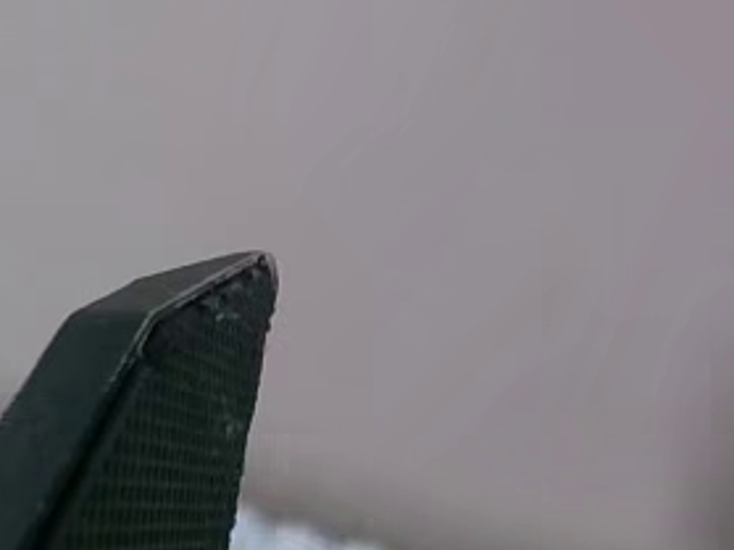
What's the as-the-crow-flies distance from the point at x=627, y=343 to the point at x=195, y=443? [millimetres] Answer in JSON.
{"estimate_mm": 108}
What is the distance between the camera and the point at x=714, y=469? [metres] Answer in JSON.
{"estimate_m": 0.159}
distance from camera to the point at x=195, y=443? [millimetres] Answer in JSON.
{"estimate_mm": 83}
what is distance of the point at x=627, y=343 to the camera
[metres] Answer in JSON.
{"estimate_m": 0.175}
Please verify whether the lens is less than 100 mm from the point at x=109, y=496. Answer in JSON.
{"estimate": true}
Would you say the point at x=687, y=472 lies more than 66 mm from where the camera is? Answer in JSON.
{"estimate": true}
